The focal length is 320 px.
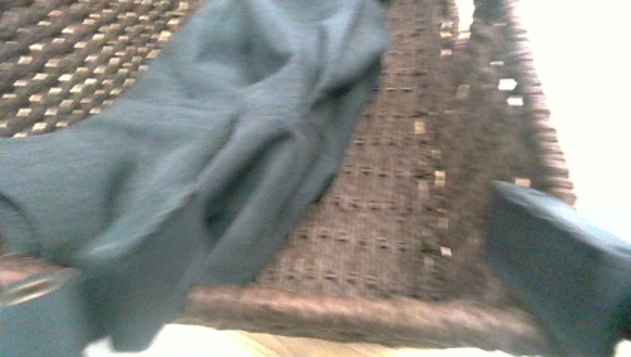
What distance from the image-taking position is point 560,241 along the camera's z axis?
68mm

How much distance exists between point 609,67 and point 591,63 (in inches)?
0.48

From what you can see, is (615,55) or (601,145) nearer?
(601,145)

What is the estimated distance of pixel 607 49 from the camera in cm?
26.5

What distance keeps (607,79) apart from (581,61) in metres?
0.02

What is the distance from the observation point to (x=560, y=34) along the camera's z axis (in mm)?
280

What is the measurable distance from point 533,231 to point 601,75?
0.874ft

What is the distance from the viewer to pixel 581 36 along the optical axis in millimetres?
277

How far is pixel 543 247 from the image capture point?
7.2 centimetres

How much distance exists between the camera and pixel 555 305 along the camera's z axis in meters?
0.07

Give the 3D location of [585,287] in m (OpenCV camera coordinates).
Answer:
(0.053, 0.021, 0.063)

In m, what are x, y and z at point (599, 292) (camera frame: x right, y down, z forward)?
(0.053, 0.021, 0.060)

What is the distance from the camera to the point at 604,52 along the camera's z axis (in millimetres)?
264

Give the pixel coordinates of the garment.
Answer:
(185,149)

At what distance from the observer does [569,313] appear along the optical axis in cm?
6.5

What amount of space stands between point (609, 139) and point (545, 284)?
0.22 metres
